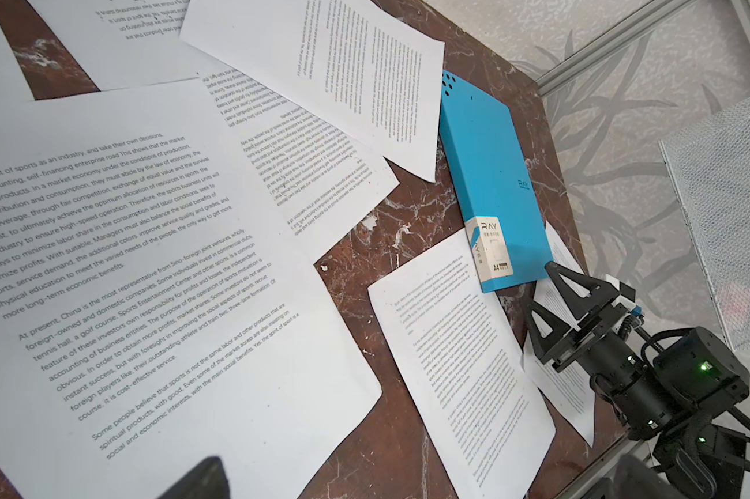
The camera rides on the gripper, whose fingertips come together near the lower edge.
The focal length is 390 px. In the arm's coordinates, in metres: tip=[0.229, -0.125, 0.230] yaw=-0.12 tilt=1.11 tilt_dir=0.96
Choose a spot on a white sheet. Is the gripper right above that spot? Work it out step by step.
White sheet: pixel (280, 18)
Where the gripper would land: (168, 467)
Offset right in the picture ≈ 0.005 m
Offset up in the picture ≈ 0.381 m
Picture right, in the arm's axes = (cos(yaw), sin(yaw)) = (cos(-0.12), sin(-0.12)) = (0.993, -0.120)
Picture up, in the arm's axes = (-sin(yaw), cos(yaw)) = (0.120, 0.993)
Move = offset right × picture right + offset up × picture up = 0.005 × (0.993, -0.120) + 0.381 × (0.120, 0.993) = (0.051, 0.378) m
Goal = tip + move = (0.229, -0.125) + (0.051, 0.378) = (0.280, 0.253) m
Distance to move = √(0.051² + 0.378²) = 0.381 m
Lined up (within 0.02 m)? 0.381 ≥ 0.02, so no
